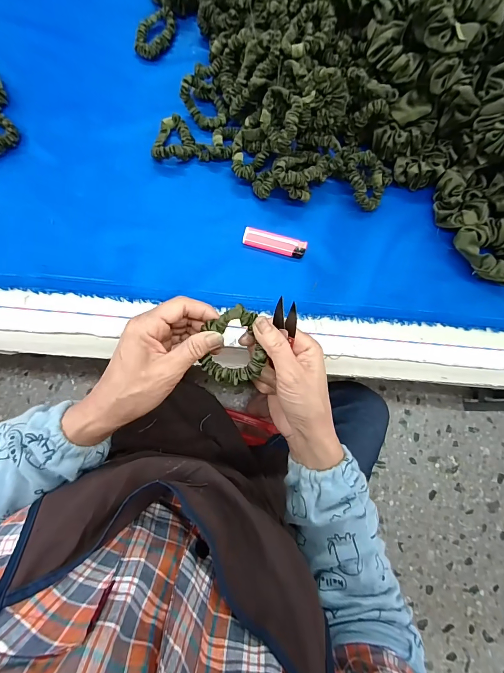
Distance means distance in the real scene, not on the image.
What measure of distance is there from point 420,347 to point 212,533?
32.2 cm

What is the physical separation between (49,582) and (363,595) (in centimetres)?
26.8

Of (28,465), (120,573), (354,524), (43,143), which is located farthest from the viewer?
(43,143)

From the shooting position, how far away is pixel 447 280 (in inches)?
17.20

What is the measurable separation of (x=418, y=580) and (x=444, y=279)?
1.142 m

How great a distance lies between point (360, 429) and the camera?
58.2 centimetres

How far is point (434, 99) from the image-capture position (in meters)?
0.434

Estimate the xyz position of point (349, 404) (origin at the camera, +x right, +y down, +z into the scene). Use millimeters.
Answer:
(179, 126, 607)

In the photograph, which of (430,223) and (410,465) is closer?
(430,223)

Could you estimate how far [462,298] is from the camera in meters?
0.432

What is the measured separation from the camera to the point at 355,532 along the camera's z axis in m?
0.307

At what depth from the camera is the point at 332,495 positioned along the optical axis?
29.0 centimetres

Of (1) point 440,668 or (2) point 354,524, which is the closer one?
(2) point 354,524

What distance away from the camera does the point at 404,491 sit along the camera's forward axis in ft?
3.740

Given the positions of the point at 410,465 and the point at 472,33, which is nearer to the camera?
the point at 472,33

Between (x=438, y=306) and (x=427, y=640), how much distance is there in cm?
125.5

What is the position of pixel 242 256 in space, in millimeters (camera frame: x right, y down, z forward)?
(-13, -105, 429)

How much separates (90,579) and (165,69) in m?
0.621

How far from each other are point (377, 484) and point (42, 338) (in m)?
1.119

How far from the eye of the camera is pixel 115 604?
18.1 centimetres

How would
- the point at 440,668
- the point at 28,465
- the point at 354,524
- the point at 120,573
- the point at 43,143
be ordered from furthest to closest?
the point at 440,668 → the point at 43,143 → the point at 354,524 → the point at 28,465 → the point at 120,573

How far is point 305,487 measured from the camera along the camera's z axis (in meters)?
0.303

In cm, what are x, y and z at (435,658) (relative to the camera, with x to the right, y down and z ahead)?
(59.4, 103.9, 106.4)
